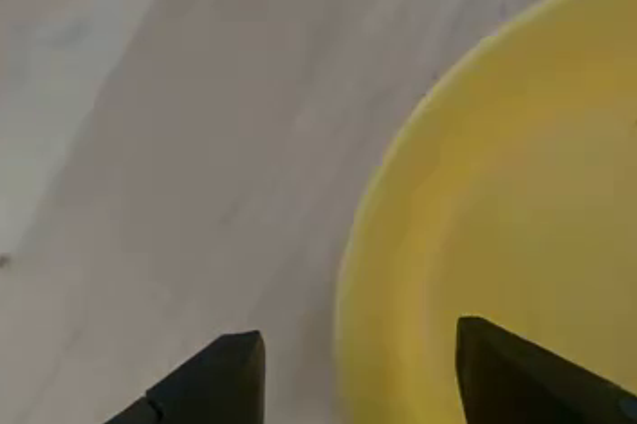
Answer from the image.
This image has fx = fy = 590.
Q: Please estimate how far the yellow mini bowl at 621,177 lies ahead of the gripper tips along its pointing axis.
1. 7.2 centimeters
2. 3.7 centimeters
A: 2
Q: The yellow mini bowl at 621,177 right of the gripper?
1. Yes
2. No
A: 1
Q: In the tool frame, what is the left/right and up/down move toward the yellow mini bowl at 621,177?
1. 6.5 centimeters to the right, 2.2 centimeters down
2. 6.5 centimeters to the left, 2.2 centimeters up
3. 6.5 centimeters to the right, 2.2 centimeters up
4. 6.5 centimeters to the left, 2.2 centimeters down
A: 3
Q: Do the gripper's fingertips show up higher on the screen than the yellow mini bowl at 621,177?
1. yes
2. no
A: 2
